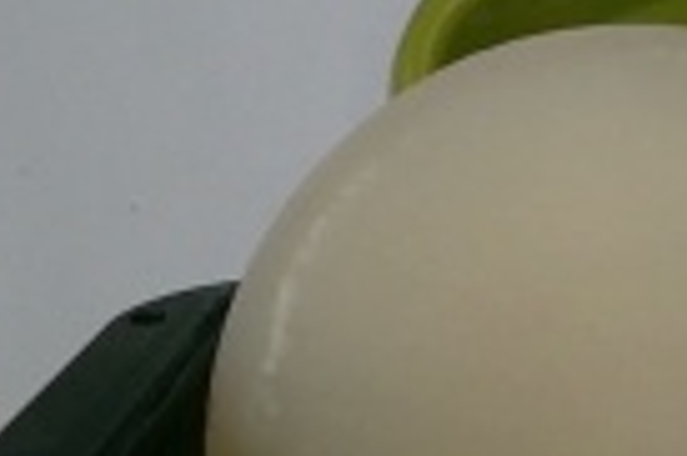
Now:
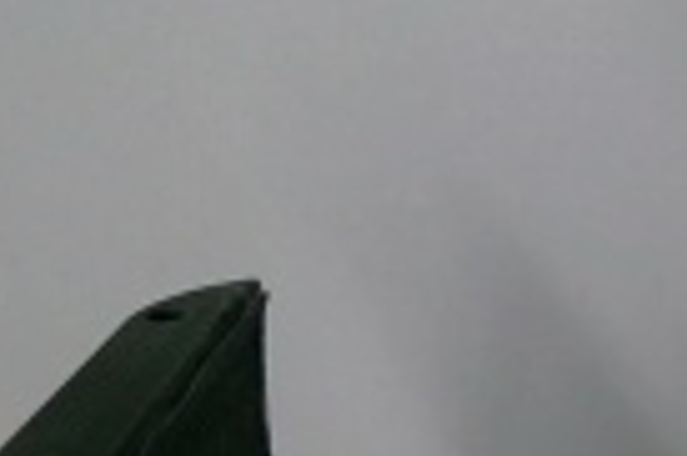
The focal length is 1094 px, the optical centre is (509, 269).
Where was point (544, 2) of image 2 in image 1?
out of view
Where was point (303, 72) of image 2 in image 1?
out of view
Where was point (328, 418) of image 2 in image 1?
out of view
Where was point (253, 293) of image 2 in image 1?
on the gripper
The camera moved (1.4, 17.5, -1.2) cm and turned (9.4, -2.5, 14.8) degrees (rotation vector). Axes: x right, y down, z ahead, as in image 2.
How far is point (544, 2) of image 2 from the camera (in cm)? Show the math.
Same point in image 1: out of view, so can't triangulate
Depth ≈ 15.9 cm
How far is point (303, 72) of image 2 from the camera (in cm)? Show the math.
Same point in image 1: out of view, so can't triangulate
Depth ≈ 16.4 cm
